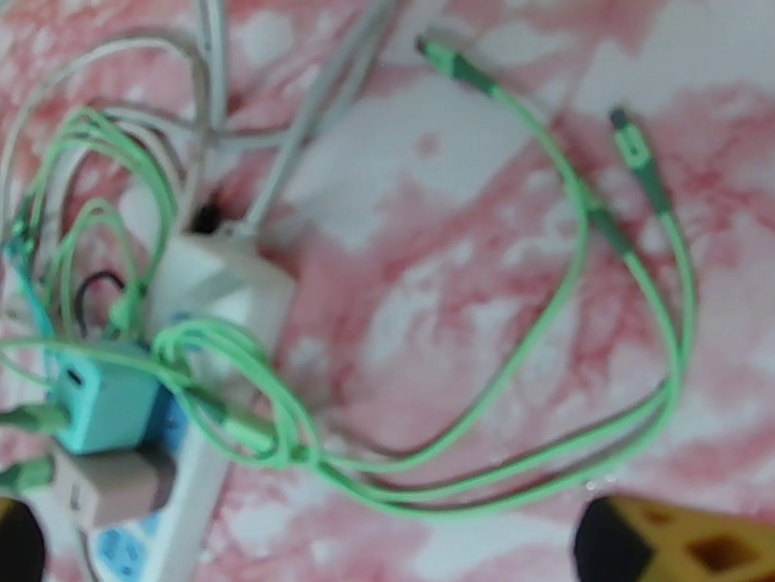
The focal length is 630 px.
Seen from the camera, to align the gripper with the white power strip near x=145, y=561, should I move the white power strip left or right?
right
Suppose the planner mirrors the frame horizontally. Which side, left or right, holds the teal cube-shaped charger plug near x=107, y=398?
right
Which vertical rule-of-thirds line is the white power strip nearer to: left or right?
left
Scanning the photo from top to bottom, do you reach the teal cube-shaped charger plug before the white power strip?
yes
